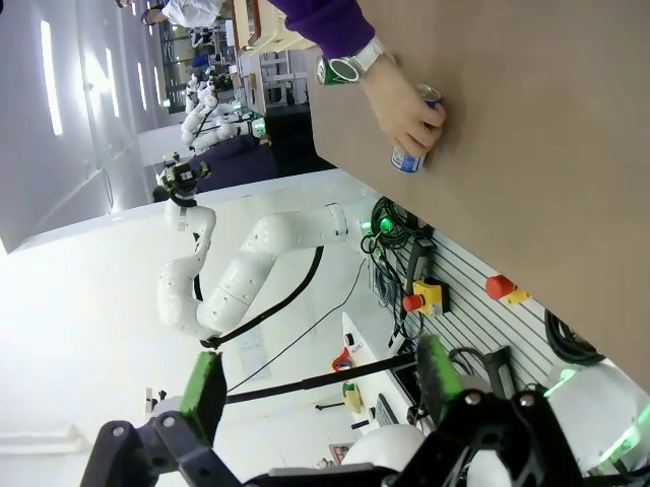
- How far away from the viewer does pixel <96, 176> sit, in centimeters?
= 330
- How much is the distance from pixel <440, 301> to pixel <35, 315>, in centimeters?
= 227
- Depth to pixel <287, 192>, please. Answer in centimeters.
= 194
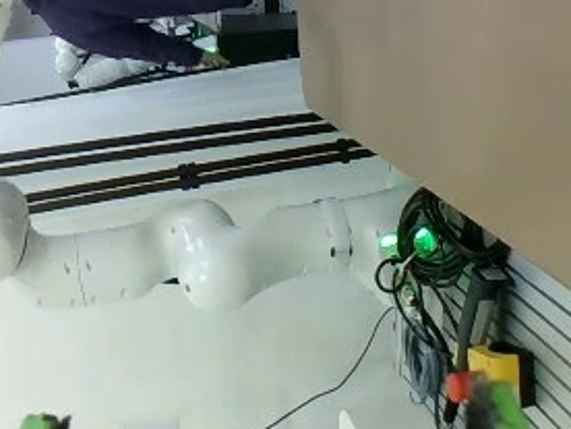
- How far away from the viewer does pixel <321, 403> sit, in centimeters?
= 233
- How much is the distance from pixel <516, 330> to pixel <408, 202>, in centimeters?
= 25
- Depth to pixel <555, 365>, please. Answer in centimeters.
= 83
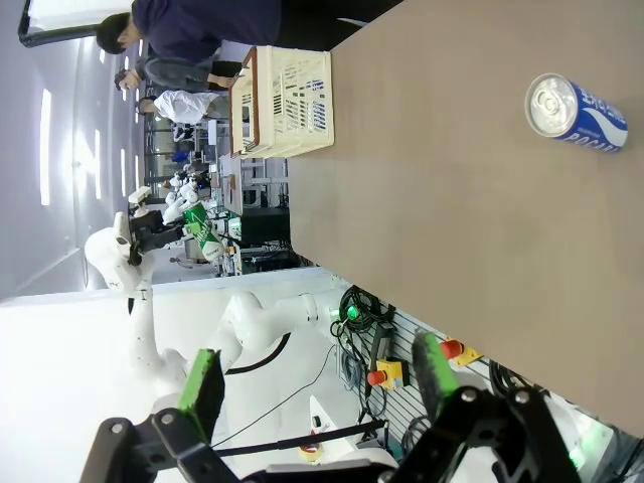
- How far away from the viewer does pixel <223, 103> sit, in centimeters?
= 336
- How much is the distance from pixel <562, 212> to pixel <55, 340>, in centimeters?
= 229
- Depth to pixel <562, 212>, please. Answer in centimeters.
= 36
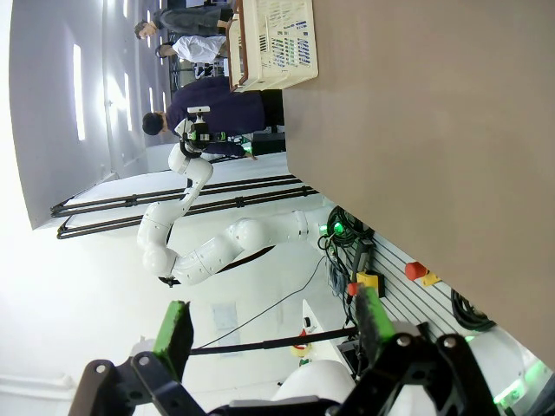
- How far away from the viewer does pixel <508, 55> sit, in centimeters?
= 25
- How much is the distance from pixel <74, 102> to pixel <501, 368>, in centimeters?
= 364
- Depth to pixel <501, 368>, please. Answer in centimeters.
= 37
